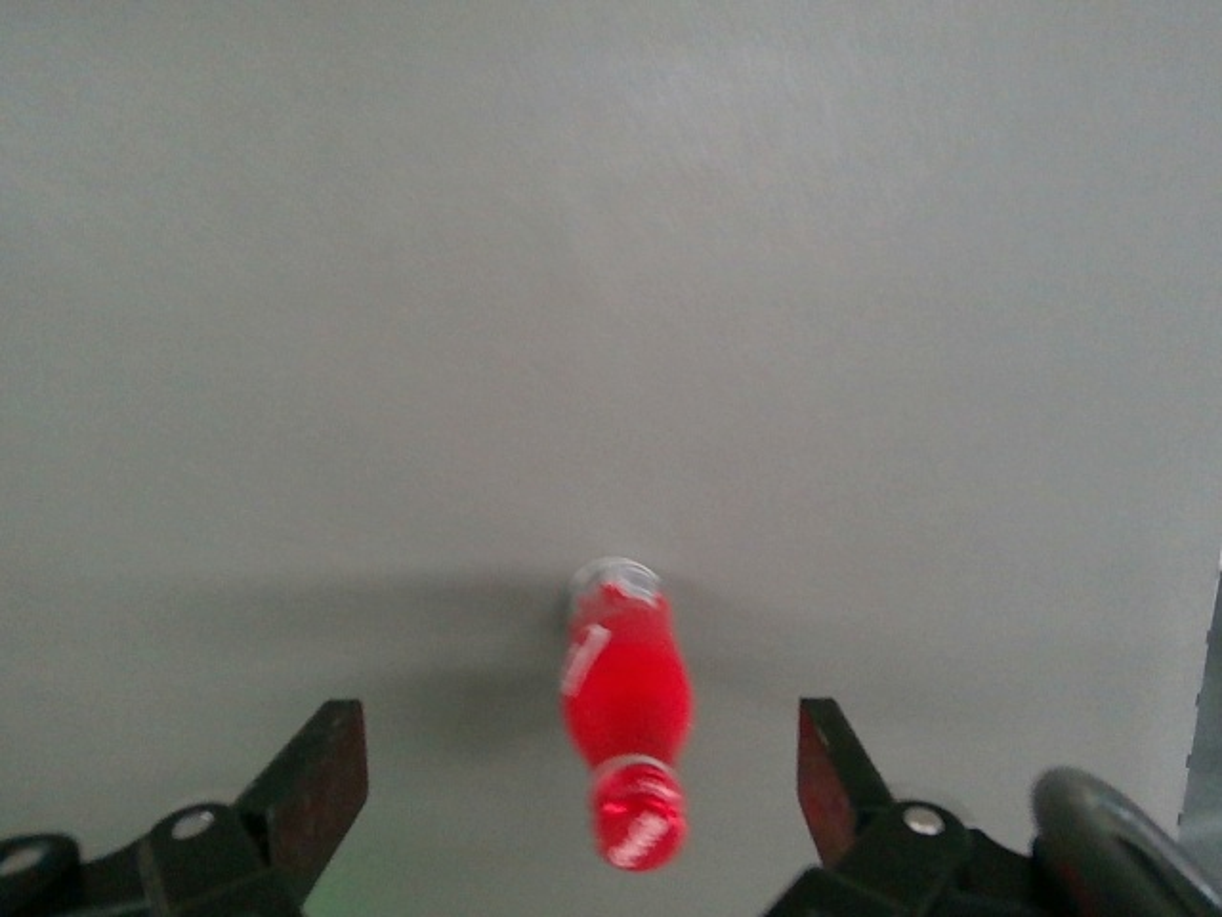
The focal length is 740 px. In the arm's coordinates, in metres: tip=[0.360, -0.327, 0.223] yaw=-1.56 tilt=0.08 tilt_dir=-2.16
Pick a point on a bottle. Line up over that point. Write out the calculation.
Bottle: pixel (625, 692)
Spot straight below the gripper: (574, 485)
Gap right in the image ~ 0.017 m
Gap up in the image ~ -0.046 m
Image right, in the arm's axes = (cos(yaw), sin(yaw)) = (cos(-1.56), sin(-1.56)) = (0.011, -1.000)
Image up, in the arm's axes = (-sin(yaw), cos(yaw)) = (1.000, 0.011)
Move = gap right * image right + gap up * image up = 0.017 * (0.011, -1.000) + (-0.046) * (1.000, 0.011) = (-0.046, -0.018) m
Goal = tip + move = (0.360, -0.327) + (-0.046, -0.018) = (0.314, -0.345) m
Distance to move = sqrt((-0.046)**2 + (-0.018)**2) = 0.049 m
Lined up already (within 0.02 m)? 0.049 >= 0.02, so no
